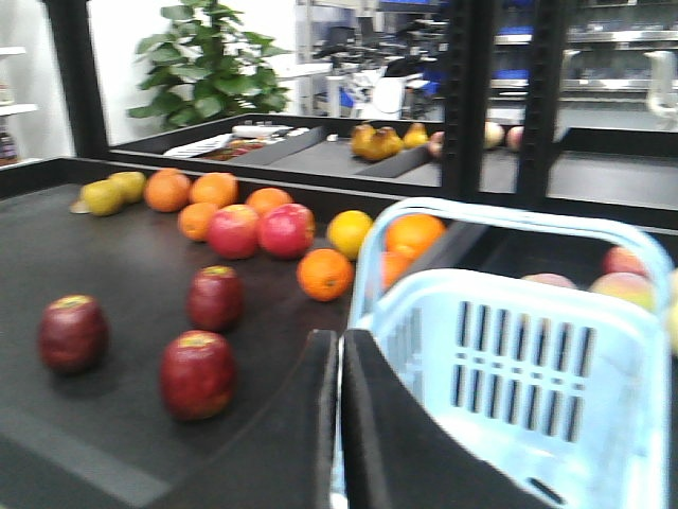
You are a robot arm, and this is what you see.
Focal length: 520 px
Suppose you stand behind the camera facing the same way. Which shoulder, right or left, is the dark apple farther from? right
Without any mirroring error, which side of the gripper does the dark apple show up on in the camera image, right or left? left
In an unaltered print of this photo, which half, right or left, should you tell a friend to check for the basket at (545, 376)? right
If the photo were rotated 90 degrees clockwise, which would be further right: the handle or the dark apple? the handle
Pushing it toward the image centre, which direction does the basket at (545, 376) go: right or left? left
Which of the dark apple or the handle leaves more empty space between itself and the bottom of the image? the handle
